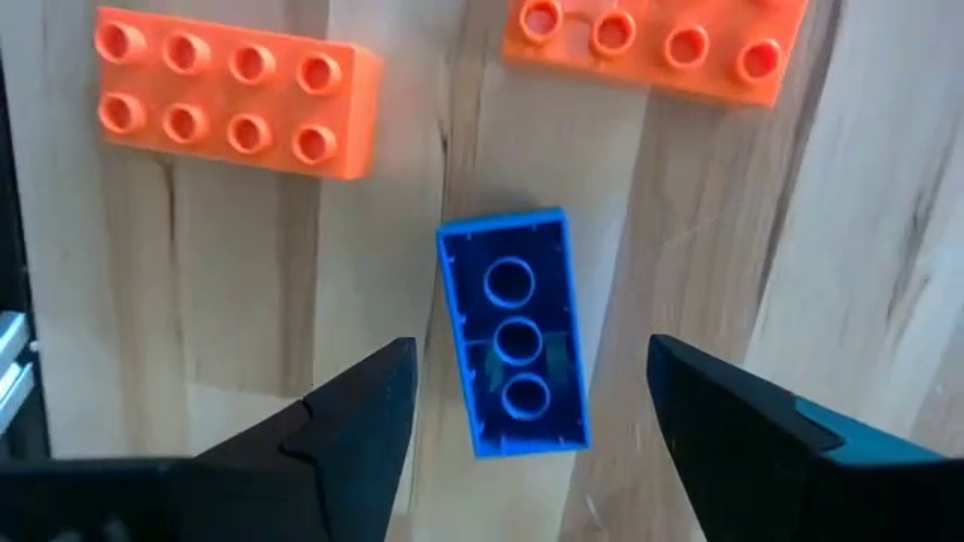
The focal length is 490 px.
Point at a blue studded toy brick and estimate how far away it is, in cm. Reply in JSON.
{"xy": [503, 253], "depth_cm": 12.2}
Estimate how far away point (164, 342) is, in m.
0.159
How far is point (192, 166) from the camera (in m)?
0.144
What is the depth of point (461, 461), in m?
0.163
